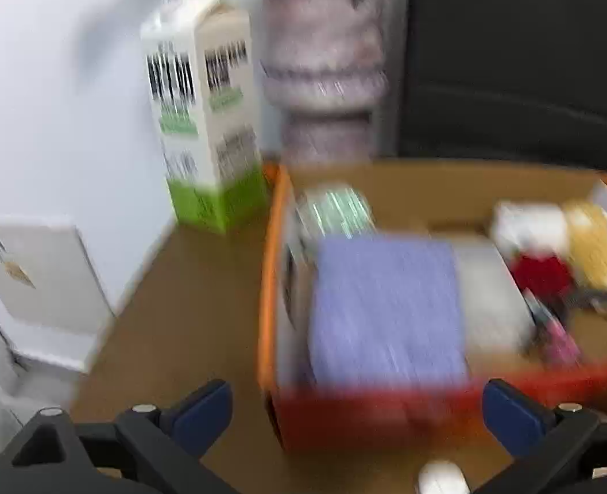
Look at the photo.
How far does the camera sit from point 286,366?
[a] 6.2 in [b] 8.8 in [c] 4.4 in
[b]

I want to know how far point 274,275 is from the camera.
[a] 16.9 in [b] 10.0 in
[b]

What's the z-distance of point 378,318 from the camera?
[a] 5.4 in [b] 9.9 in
[b]

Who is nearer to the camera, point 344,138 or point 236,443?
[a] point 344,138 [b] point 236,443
[b]

